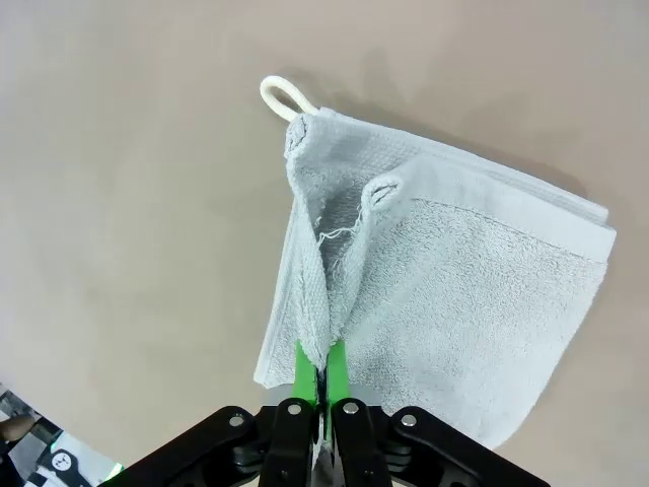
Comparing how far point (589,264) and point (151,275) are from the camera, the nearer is point (589,264).
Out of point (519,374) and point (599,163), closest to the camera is point (599,163).
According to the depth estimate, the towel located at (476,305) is 17.6 cm from the camera.
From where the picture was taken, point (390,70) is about 16.3 cm away.
